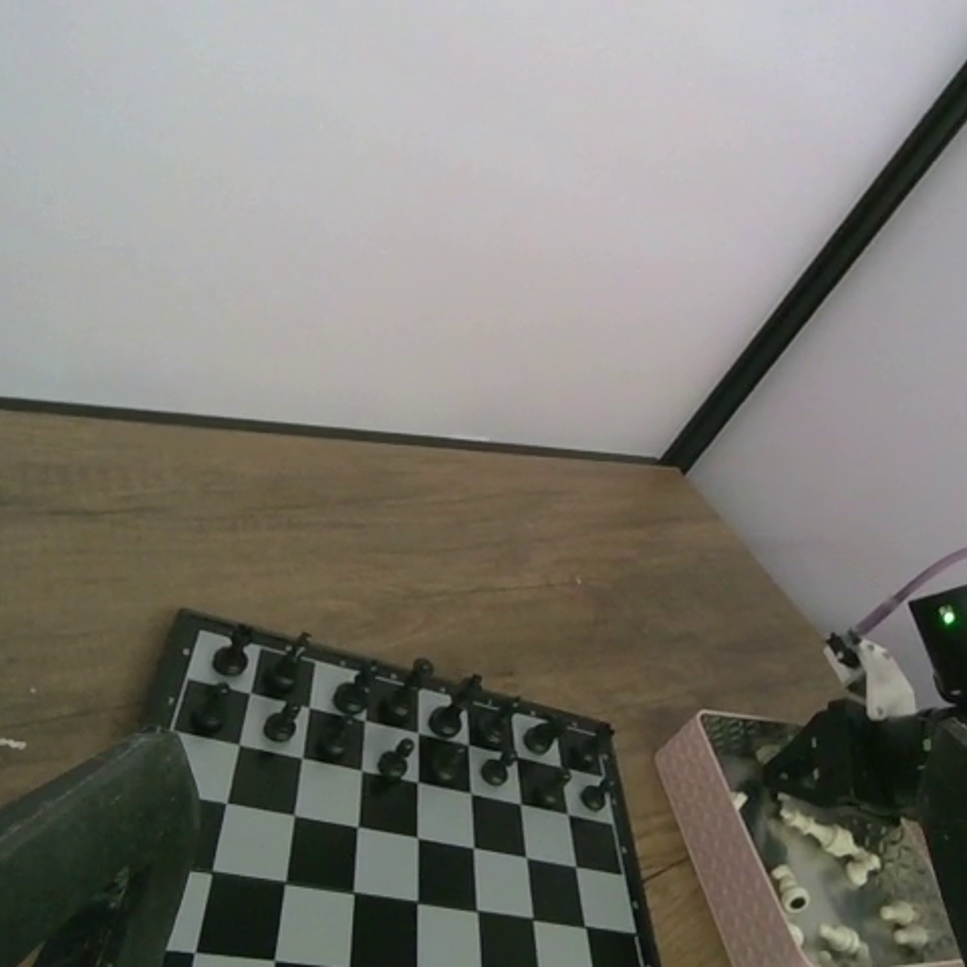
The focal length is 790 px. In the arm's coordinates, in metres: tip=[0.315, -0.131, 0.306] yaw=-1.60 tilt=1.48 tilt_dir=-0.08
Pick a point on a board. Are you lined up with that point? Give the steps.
Board: at (329, 865)
Going straight down, the gripper lands: below the picture
Gap right in the picture: about 0.035 m
Gap up in the picture: about 0.157 m
Picture right, in the arm's axes = (cos(yaw), sin(yaw)) = (cos(-1.60), sin(-1.60)) = (-0.029, -1.000)
Picture up, in the arm's axes = (-sin(yaw), cos(yaw)) = (1.000, -0.029)
Move = gap right * picture right + gap up * picture up = 0.035 * (-0.029, -1.000) + 0.157 * (1.000, -0.029) = (0.156, -0.040) m
Goal = tip + move = (0.315, -0.131) + (0.156, -0.040) = (0.471, -0.171) m
Distance to move = sqrt(0.156^2 + (-0.040)^2) = 0.161 m
Lined up (within 0.02 m)? 0.161 >= 0.02, so no
